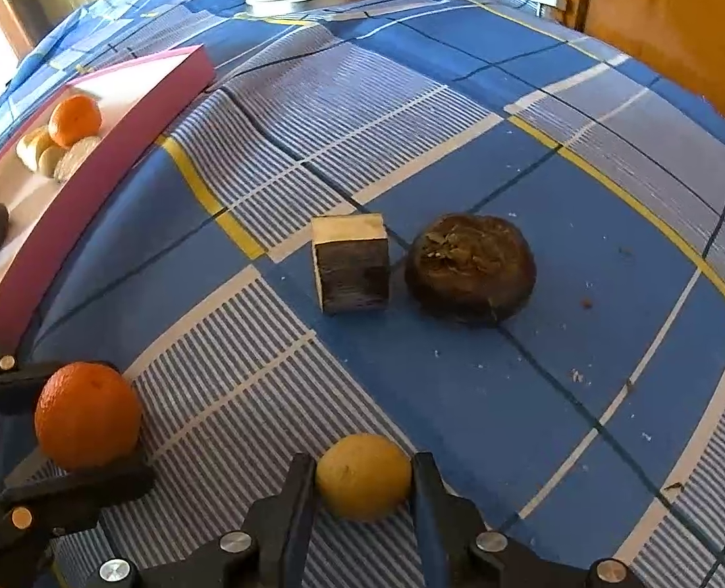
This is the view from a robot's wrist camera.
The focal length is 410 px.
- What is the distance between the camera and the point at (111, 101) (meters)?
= 0.274
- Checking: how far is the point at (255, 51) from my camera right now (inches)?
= 10.9
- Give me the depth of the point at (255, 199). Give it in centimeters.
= 18.0
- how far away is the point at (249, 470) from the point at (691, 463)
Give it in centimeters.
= 16.1
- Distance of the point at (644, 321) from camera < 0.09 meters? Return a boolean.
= False
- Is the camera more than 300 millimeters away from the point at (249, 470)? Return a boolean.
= False
